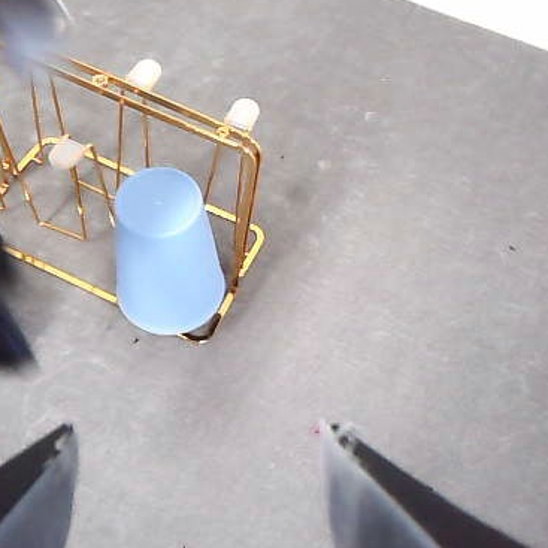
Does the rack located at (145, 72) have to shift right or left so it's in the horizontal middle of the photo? right
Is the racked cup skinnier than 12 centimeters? yes
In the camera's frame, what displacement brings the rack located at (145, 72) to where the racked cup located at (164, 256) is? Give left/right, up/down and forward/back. 2.0 centimeters right, 14.2 centimeters down and 7.8 centimeters back
